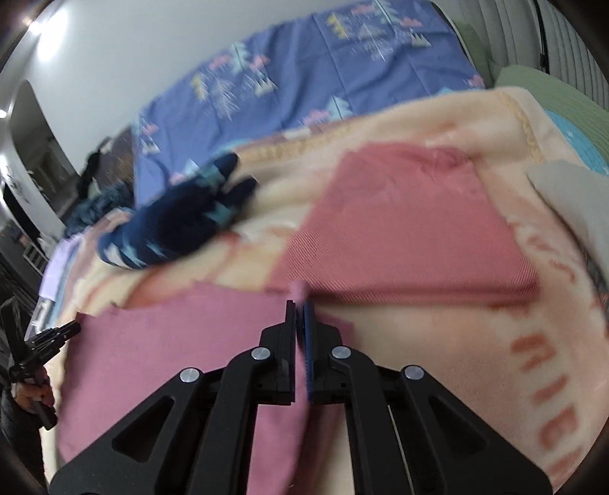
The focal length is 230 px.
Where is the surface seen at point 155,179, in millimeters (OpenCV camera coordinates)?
(-631, -291, 835)

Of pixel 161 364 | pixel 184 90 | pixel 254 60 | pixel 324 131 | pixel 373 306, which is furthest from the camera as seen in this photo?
pixel 184 90

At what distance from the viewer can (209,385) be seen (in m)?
0.066

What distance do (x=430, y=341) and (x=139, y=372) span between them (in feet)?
0.813

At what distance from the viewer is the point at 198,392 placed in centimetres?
5.8

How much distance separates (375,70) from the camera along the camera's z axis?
59.1 cm

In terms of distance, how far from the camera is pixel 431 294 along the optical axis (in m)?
0.122

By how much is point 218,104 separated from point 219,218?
2.290 feet

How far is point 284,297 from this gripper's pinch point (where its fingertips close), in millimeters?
33

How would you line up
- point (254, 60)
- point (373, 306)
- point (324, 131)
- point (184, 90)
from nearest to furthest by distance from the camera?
point (373, 306)
point (324, 131)
point (254, 60)
point (184, 90)

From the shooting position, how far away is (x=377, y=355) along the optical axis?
116mm

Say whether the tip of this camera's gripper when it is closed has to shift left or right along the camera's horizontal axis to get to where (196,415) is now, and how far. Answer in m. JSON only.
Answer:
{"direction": "left", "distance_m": 0.033}

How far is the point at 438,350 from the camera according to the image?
0.102m

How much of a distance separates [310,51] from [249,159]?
0.558 metres

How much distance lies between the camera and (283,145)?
45.5 cm

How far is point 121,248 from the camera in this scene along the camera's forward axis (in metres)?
0.299

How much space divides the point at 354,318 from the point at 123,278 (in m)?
0.387

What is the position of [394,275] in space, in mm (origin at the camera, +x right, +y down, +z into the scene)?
(55, 16, 130)

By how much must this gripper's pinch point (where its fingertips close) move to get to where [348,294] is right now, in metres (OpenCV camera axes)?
(0.028, -0.007, 0.014)

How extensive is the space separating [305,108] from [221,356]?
0.777m

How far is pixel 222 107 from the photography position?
2.436 ft

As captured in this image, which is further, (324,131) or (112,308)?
(324,131)

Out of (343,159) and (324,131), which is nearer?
(343,159)

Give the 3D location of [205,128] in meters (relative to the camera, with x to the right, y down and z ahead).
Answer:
(-0.380, -0.468, 0.783)

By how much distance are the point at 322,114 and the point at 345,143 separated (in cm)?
40.7

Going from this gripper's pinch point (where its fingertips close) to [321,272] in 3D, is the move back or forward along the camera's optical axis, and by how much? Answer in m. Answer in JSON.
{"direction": "forward", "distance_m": 0.029}
